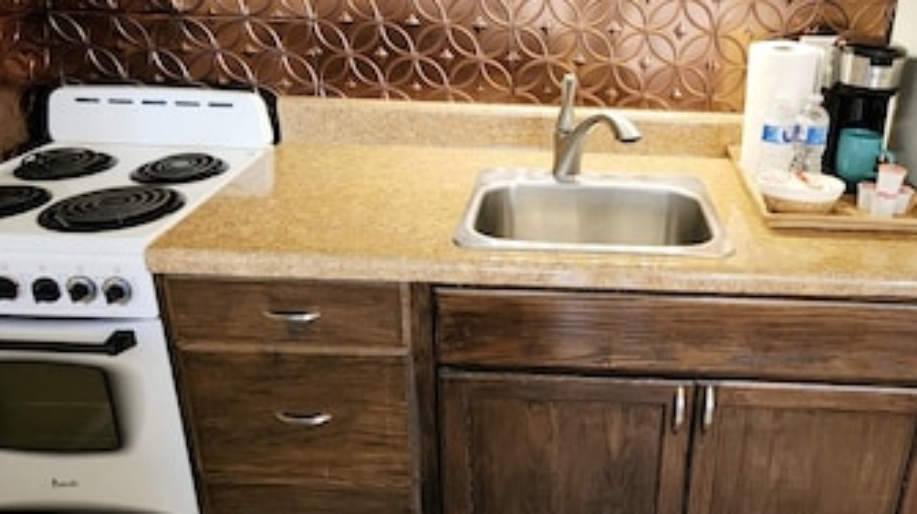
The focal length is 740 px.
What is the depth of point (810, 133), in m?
1.612
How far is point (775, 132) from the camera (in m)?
1.639
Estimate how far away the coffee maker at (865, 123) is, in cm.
160.1
